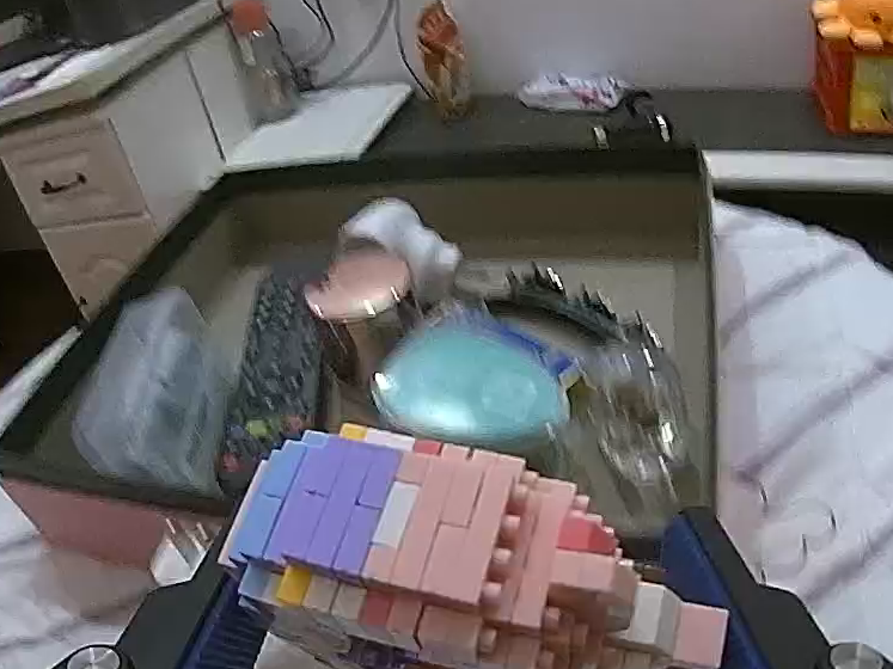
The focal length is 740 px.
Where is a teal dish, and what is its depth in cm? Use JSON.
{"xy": [452, 381], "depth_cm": 27.2}
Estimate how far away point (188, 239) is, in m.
0.39
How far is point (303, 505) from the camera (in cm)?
8.8
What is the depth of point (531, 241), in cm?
39.4
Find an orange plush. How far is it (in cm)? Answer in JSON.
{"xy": [870, 10], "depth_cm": 94.6}
